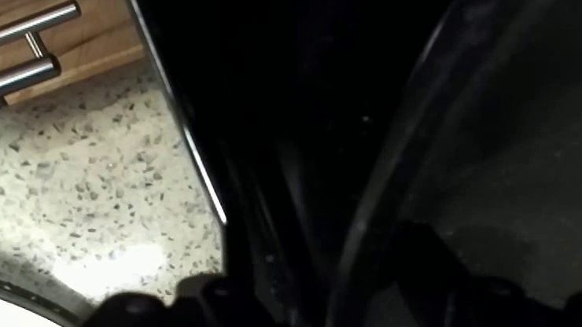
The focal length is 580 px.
### closer one? point (204, 263) / point (577, 154)
point (577, 154)

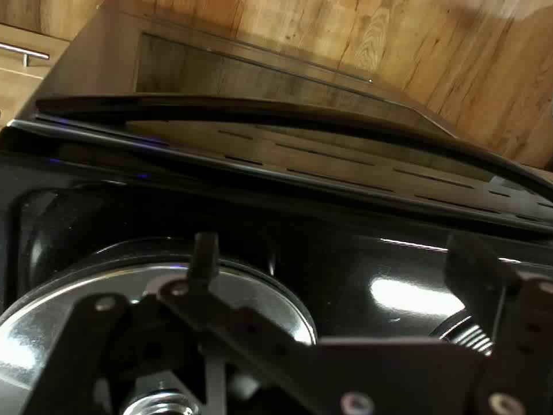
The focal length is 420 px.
### closer one? point (92, 279) / point (275, 22)
point (92, 279)

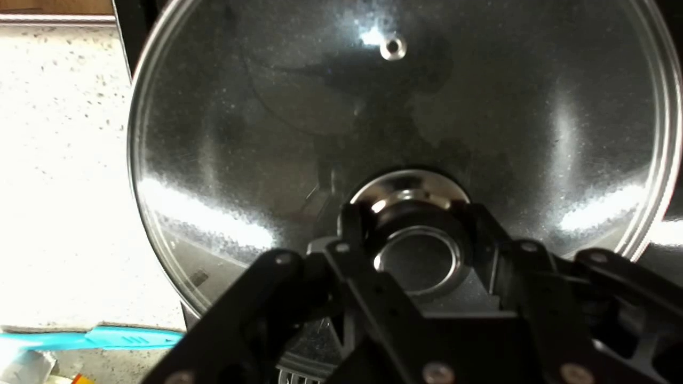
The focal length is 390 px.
### closer one? point (59, 194) / point (493, 285)
point (493, 285)

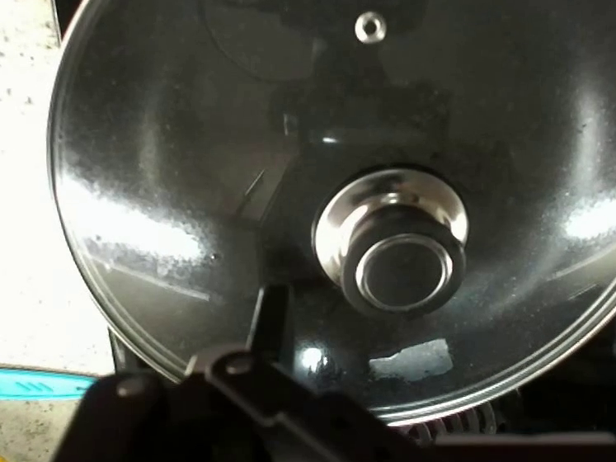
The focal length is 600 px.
### closer one? point (333, 249) / point (251, 358)
point (251, 358)

